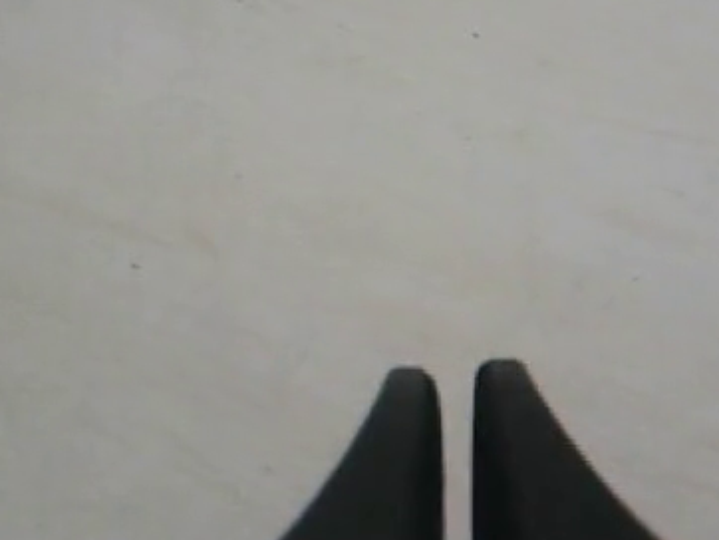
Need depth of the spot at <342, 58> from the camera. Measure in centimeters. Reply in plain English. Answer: Measured from the camera, the spot at <342, 58> is 23.8 cm away.
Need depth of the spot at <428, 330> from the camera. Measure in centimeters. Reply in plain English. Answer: Measured from the camera, the spot at <428, 330> is 24.1 cm away.
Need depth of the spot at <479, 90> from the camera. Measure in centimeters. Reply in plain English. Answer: Measured from the camera, the spot at <479, 90> is 22.7 cm away.
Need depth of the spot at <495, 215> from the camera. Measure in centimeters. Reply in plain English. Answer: Measured from the camera, the spot at <495, 215> is 23.1 cm away.
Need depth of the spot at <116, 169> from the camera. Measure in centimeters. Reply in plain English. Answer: Measured from the camera, the spot at <116, 169> is 26.6 cm away.
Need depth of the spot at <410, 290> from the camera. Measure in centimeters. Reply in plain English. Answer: Measured from the camera, the spot at <410, 290> is 24.1 cm away.
